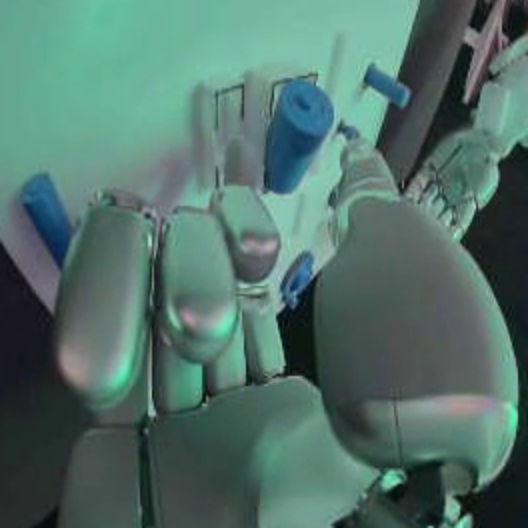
**Question:** Verify: width of the cylinder at (303, 115) > 60 mm? (yes/no)
**Answer:** no

**Question:** Who's farther from the camera here, the cylinder at (303, 115) or the blue bar at (51, 231)? Use a full sentence.
**Answer:** Of the two, the cylinder at (303, 115) and the blue bar at (51, 231), the farther is the cylinder.

